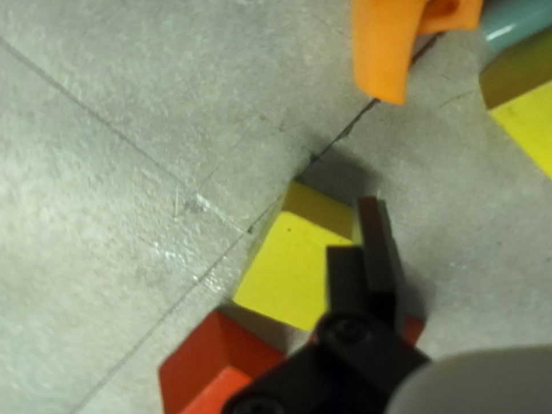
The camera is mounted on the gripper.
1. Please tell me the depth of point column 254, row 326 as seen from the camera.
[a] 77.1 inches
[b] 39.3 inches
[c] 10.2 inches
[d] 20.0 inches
[c]
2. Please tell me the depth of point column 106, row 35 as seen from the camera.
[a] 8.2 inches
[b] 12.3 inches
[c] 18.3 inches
[a]
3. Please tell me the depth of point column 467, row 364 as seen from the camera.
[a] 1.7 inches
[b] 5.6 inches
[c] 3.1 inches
[c]
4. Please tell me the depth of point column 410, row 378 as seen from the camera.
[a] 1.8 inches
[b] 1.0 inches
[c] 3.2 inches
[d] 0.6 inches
[c]
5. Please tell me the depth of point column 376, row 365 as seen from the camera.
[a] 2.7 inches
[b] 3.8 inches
[b]
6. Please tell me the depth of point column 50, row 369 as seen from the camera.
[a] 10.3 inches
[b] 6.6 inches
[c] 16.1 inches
[a]
